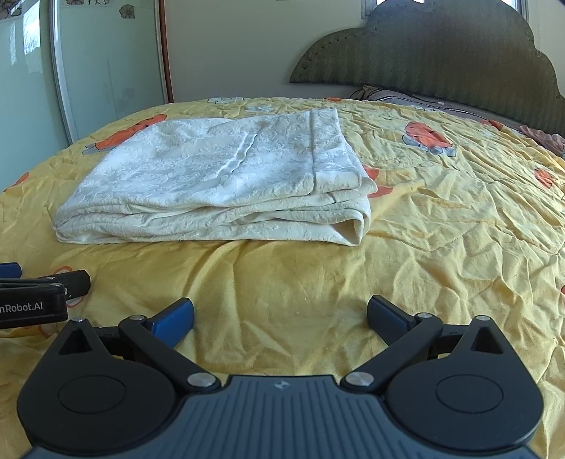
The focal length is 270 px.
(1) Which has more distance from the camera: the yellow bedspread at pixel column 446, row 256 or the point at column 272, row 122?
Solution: The point at column 272, row 122.
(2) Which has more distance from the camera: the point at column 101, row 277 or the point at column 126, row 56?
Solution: The point at column 126, row 56.
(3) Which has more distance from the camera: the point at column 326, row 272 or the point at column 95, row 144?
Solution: The point at column 95, row 144.
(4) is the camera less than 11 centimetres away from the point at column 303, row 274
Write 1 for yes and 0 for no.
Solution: 0
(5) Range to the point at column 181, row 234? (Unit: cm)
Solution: 18 centimetres.
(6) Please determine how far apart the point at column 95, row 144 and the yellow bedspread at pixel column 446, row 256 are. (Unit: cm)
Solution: 60 centimetres.
